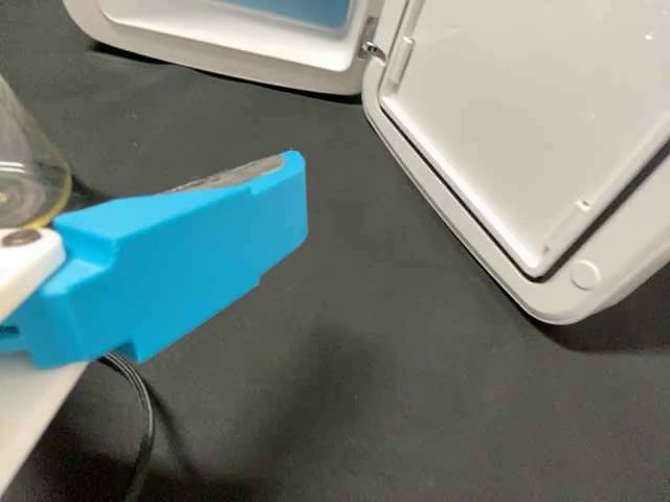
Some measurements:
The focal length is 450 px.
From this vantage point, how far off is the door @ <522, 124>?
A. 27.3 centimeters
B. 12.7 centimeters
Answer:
A
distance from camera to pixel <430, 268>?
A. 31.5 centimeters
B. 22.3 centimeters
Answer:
A
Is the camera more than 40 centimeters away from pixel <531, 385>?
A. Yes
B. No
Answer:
B
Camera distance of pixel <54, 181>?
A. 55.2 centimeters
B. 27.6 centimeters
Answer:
B
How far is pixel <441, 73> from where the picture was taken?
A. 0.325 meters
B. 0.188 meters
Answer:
A
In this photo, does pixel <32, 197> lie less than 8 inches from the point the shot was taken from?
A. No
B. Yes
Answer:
A
